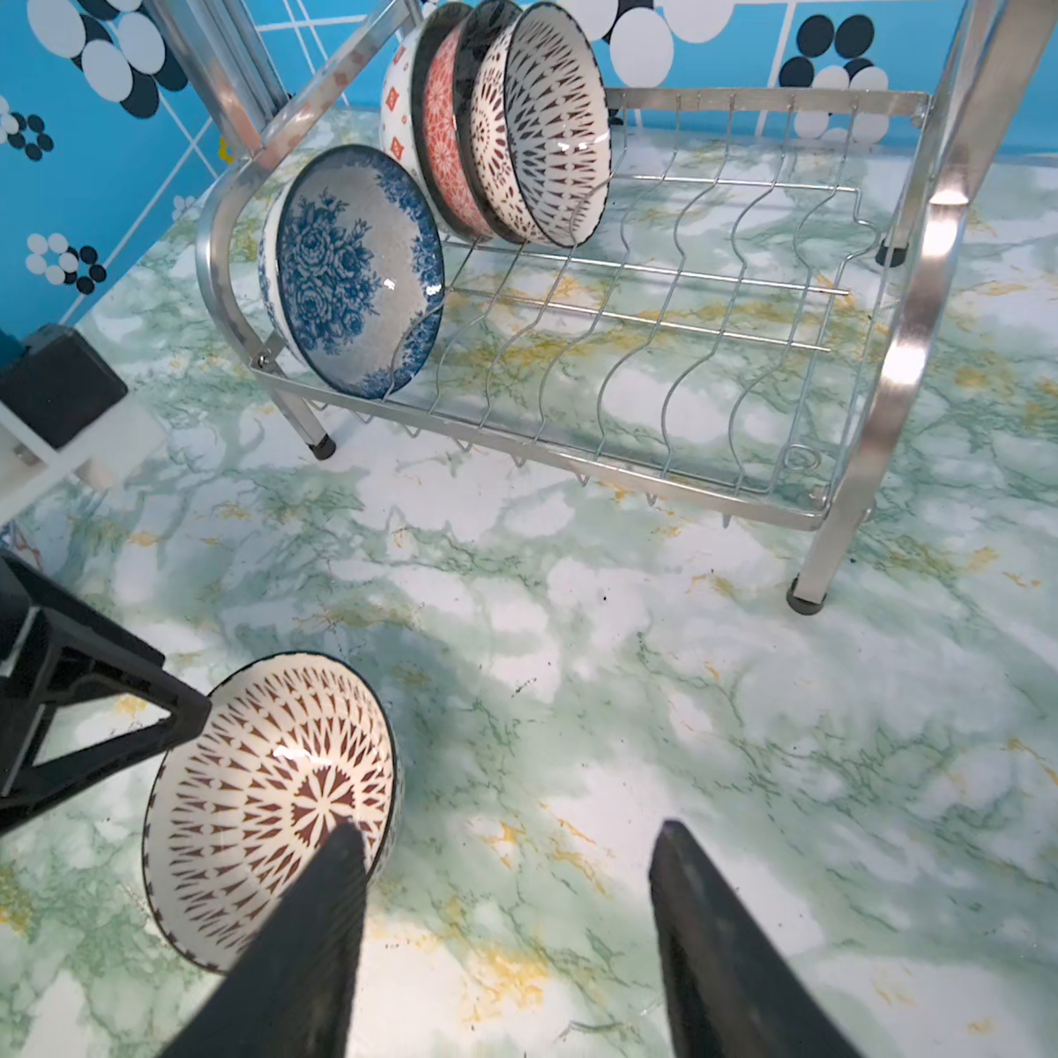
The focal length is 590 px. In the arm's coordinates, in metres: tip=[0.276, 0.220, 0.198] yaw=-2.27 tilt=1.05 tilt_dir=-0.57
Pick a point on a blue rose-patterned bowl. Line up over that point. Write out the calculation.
Blue rose-patterned bowl: at (349, 255)
Where the gripper would land: (584, 898)
Error right in the picture ≈ -0.110 m
Error up in the picture ≈ 0.306 m
Picture right, in the arm's axes = (cos(yaw), sin(yaw)) = (cos(-2.27), sin(-2.27)) = (-0.644, -0.765)
Picture up, in the arm's axes = (-sin(yaw), cos(yaw)) = (0.765, -0.644)
Move = error right · picture right + error up · picture up = -0.110 · (-0.644, -0.765) + 0.306 · (0.765, -0.644) = (0.305, -0.113) m
New position = tip + move = (0.276, 0.220) + (0.305, -0.113) = (0.581, 0.107) m
Distance to move = √(0.305² + (-0.113)²) = 0.325 m
Lined up before the move (within 0.02 m)? 0.325 ≥ 0.02, so no
